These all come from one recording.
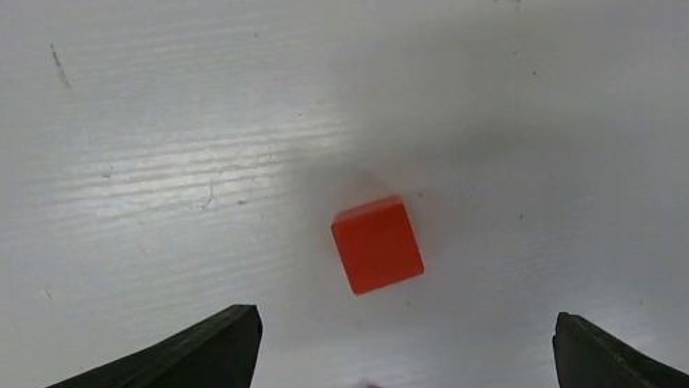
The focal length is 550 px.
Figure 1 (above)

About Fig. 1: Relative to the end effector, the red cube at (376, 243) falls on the left.
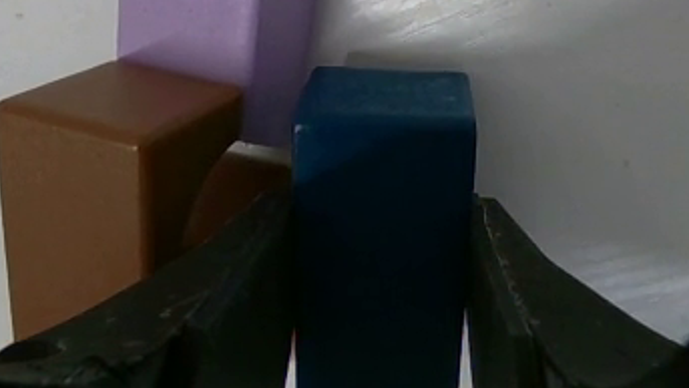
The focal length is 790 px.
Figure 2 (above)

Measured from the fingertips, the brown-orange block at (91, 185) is 5 centimetres away.
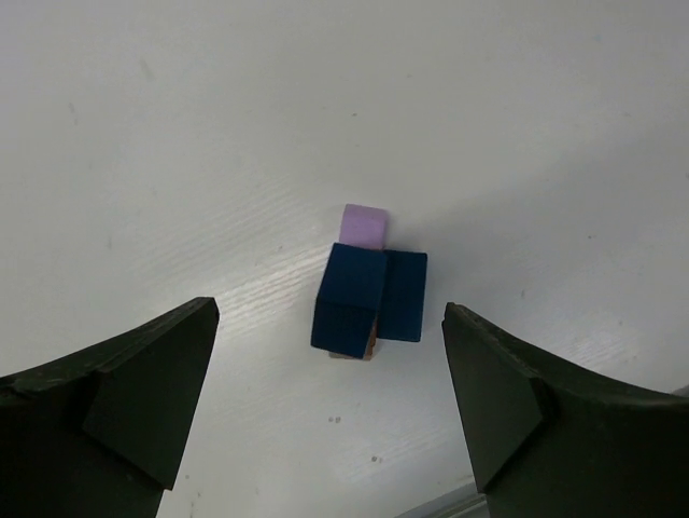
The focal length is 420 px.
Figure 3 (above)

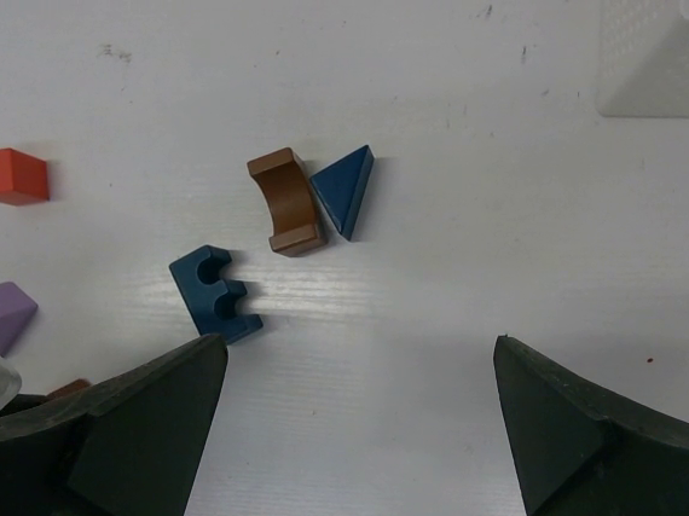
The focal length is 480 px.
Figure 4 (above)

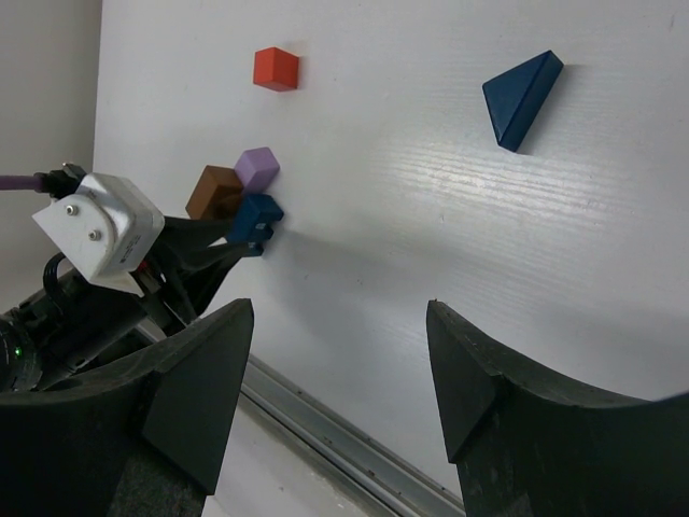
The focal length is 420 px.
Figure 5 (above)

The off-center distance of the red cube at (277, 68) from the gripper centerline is 7 centimetres left.
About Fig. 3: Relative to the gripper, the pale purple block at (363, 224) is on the right.
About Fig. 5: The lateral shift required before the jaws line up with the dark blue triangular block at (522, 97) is 10 centimetres right.
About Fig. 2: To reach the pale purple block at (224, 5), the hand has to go left.
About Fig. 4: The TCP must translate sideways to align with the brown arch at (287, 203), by 5 centimetres left.
